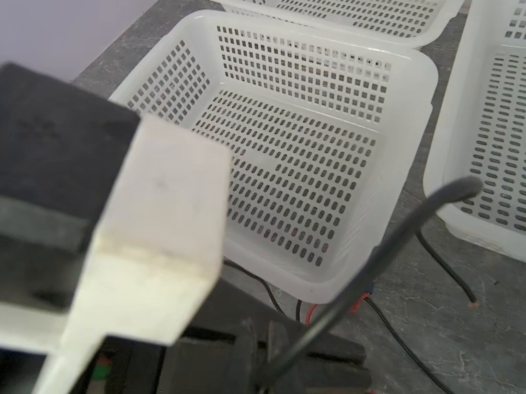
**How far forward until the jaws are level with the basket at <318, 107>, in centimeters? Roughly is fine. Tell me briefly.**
The approach depth from the fingertips to the basket at <318, 107> is about 36 centimeters.

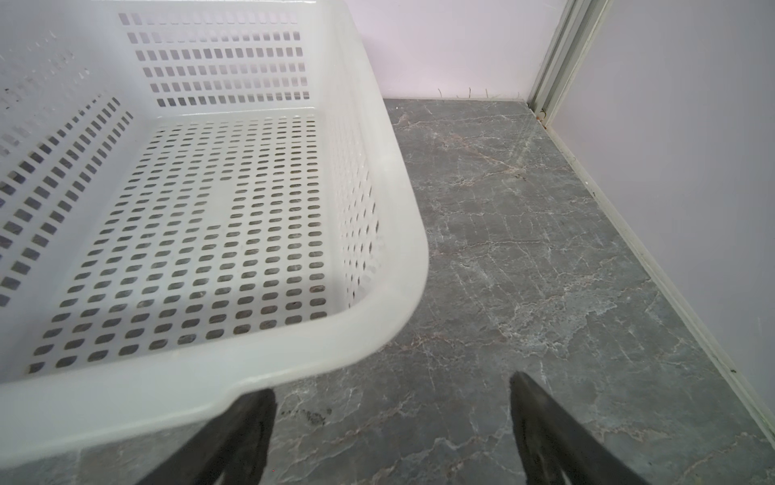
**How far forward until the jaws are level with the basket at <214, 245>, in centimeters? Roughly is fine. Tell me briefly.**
The approach depth from the fingertips to the basket at <214, 245> is about 12 centimeters.

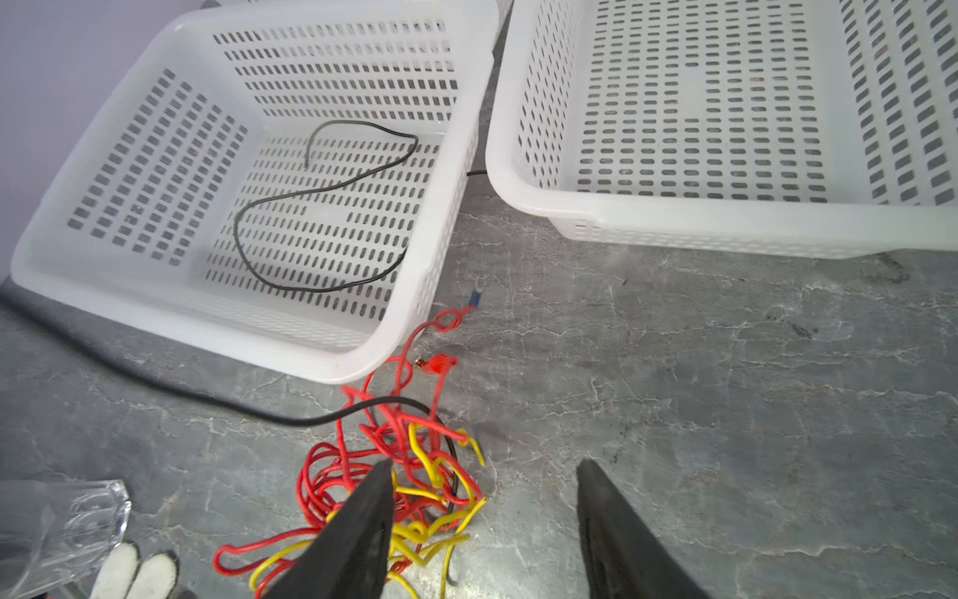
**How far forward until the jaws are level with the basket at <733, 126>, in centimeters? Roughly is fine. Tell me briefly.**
The approach depth from the fingertips to the basket at <733, 126> is about 22 centimeters.

